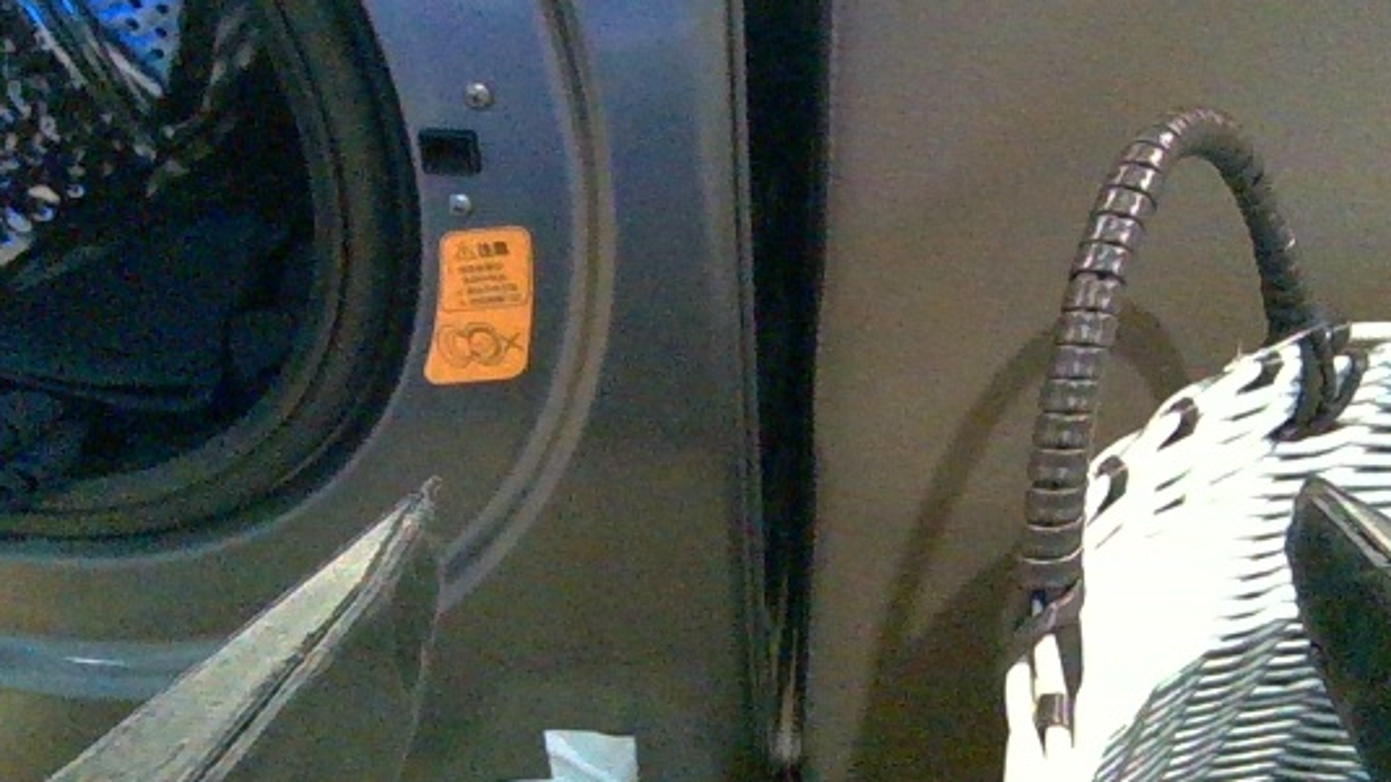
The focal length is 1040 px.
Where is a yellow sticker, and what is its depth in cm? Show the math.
Location: (484, 302)
Edges: (438, 306), (531, 306)
Size in the image = 531 - 438 = 93 px
True size ≈ 3.3 cm
Distance from the camera = focal length * true size / size in the image = 1040 * 3.3 / 93 = 36.9 cm
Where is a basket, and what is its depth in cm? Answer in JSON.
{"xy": [1184, 757], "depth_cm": 38.4}
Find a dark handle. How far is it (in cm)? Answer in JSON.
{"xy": [1197, 133], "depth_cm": 23.0}
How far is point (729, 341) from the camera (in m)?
0.34
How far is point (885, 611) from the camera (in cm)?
43.5
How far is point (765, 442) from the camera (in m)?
0.40
